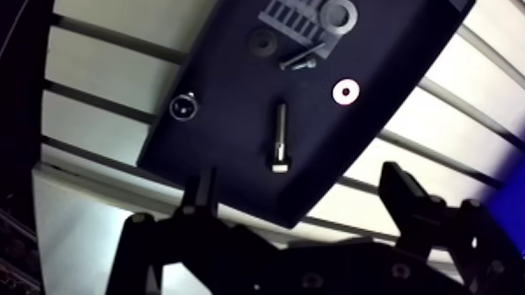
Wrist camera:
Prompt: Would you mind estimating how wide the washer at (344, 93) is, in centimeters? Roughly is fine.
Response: 2 cm

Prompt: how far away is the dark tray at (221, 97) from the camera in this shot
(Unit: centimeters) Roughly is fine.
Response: 22 cm

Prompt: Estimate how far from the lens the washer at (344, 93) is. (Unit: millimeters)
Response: 215 mm

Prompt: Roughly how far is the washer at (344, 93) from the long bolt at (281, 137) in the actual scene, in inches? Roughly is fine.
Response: 2 in

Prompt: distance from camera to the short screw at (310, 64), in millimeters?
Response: 197 mm

